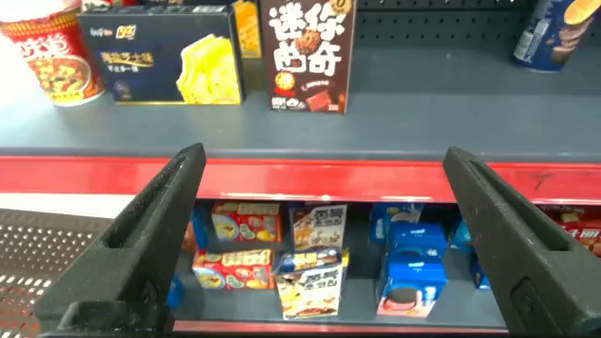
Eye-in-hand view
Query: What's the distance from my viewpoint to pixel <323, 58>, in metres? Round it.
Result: 0.31 m, roughly.
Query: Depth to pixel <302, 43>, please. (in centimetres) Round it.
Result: About 30 cm from the camera.
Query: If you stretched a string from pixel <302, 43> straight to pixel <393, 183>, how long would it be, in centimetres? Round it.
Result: It's about 16 cm.
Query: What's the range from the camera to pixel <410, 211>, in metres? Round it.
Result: Roughly 0.61 m.
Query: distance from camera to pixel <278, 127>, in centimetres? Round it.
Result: Estimated at 33 cm.
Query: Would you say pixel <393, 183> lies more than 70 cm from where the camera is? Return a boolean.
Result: false
